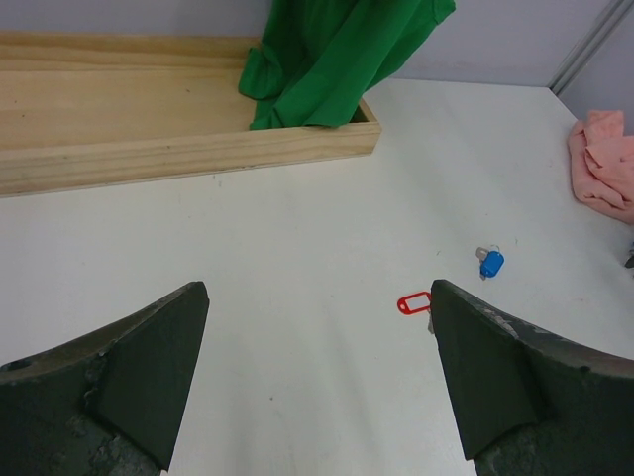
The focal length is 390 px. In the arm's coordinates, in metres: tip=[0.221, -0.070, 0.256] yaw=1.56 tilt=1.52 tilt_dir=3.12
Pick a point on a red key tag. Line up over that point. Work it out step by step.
Red key tag: at (417, 302)
Where the gripper would land: (259, 422)
Offset right in the picture ≈ 0.175 m
Offset up in the picture ≈ 0.135 m
Picture right, in the arm's axes = (cos(yaw), sin(yaw)) = (cos(1.56), sin(1.56)) = (0.011, 1.000)
Picture up, in the arm's axes = (-sin(yaw), cos(yaw)) = (-1.000, 0.011)
Move = offset right × picture right + offset up × picture up = 0.175 × (0.011, 1.000) + 0.135 × (-1.000, 0.011) = (-0.133, 0.176) m
Target = tip + move = (0.221, -0.070) + (-0.133, 0.176) = (0.088, 0.106) m
Length of the move = √((-0.133)² + 0.176²) = 0.221 m
Lined up already (within 0.02 m)? 0.221 ≥ 0.02, so no
